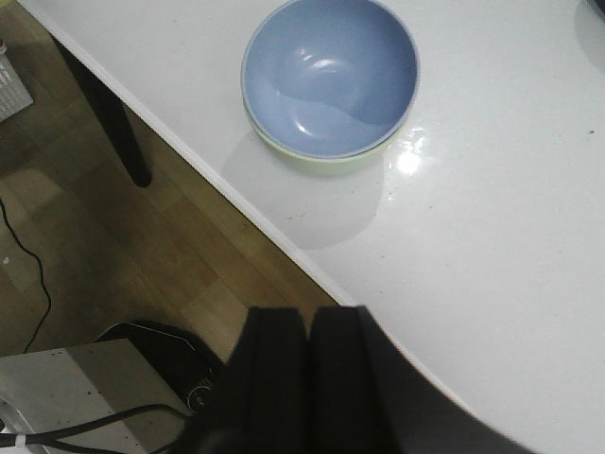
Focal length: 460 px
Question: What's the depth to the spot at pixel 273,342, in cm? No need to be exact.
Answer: 9 cm.

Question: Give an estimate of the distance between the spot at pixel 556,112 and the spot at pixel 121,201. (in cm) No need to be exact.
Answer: 104 cm.

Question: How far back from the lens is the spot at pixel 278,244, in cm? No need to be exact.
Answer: 38 cm.

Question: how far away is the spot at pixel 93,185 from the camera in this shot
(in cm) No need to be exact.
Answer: 122 cm.

